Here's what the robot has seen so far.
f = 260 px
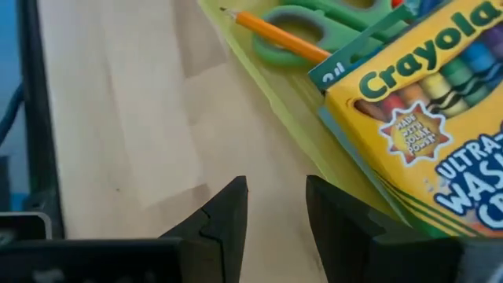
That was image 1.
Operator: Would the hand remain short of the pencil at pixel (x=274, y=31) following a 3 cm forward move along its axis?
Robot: Yes.
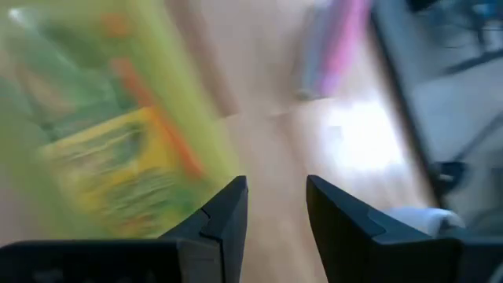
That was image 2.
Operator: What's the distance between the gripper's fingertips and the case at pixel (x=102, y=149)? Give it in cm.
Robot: 16.8 cm.
